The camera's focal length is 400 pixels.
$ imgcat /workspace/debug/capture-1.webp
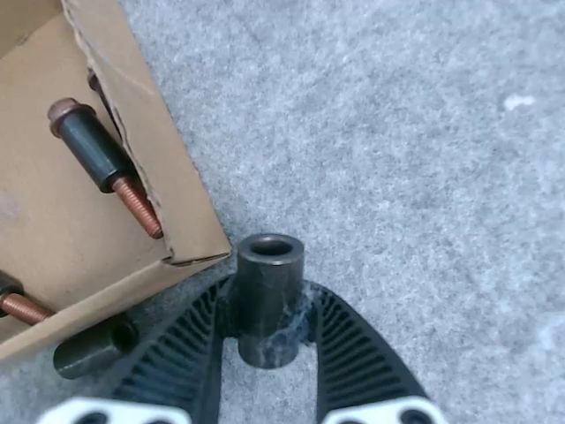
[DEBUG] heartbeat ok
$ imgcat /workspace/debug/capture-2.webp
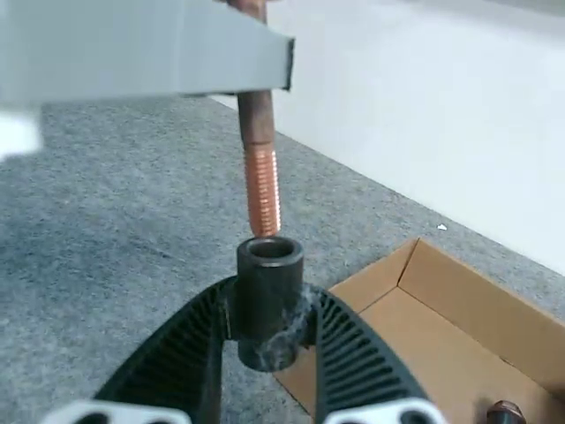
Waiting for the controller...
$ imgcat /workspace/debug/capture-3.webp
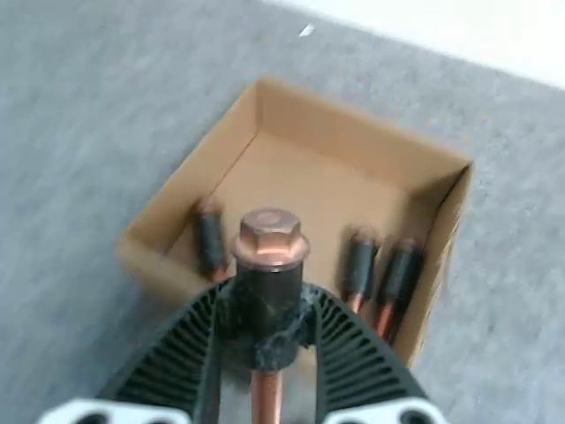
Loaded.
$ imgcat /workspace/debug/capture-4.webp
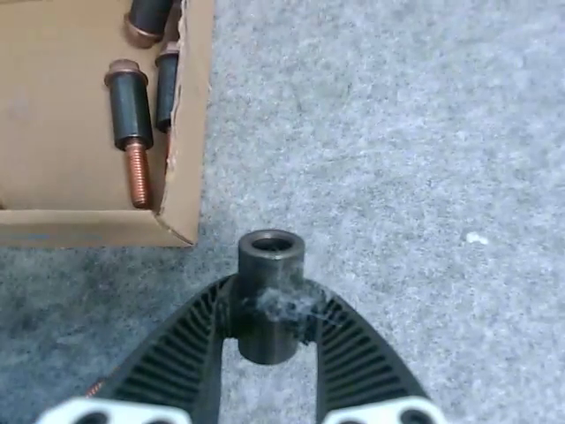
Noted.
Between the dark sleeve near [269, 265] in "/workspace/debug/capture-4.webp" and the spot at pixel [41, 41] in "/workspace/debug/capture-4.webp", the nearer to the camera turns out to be the dark sleeve near [269, 265] in "/workspace/debug/capture-4.webp".
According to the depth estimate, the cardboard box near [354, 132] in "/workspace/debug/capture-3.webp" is 27.6 cm from the camera.
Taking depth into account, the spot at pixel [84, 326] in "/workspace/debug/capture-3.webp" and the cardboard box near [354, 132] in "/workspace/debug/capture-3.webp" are 20.8 cm apart.
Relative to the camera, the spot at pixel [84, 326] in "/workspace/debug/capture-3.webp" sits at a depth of 23.1 cm.
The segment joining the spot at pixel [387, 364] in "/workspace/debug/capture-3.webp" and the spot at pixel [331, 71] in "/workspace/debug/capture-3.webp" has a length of 32.6 cm.
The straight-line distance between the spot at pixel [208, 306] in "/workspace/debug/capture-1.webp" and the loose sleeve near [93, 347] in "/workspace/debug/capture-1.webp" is 10.1 cm.
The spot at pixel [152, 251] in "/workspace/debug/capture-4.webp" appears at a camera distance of 19.2 cm.
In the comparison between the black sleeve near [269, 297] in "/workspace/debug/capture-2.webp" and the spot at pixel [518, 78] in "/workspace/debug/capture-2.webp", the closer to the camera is the black sleeve near [269, 297] in "/workspace/debug/capture-2.webp".
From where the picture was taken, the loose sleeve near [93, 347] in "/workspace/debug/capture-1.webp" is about 17.6 cm away.
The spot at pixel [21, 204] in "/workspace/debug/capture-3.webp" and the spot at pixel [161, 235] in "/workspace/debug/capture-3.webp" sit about 11.3 cm from each other.
